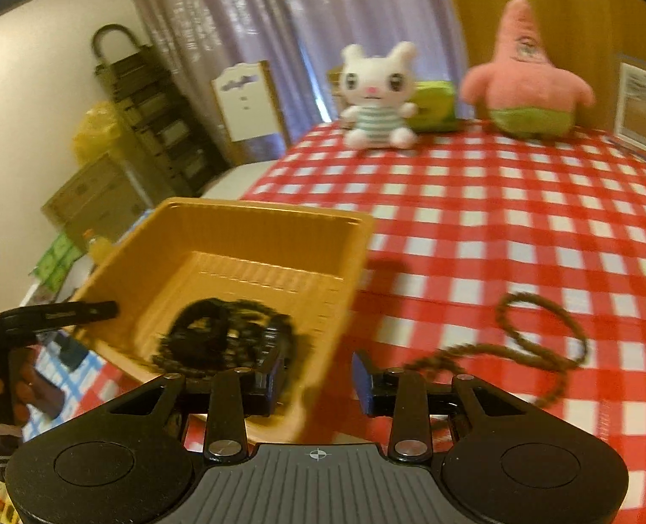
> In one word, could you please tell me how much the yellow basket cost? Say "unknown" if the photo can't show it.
Unknown
> distance from camera to the white rabbit toy @ (378, 98)? [centimeters] A rough figure will do.
44
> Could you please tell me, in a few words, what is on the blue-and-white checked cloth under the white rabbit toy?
That cloth is red and white.
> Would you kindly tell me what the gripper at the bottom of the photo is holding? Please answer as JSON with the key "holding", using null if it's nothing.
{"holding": null}
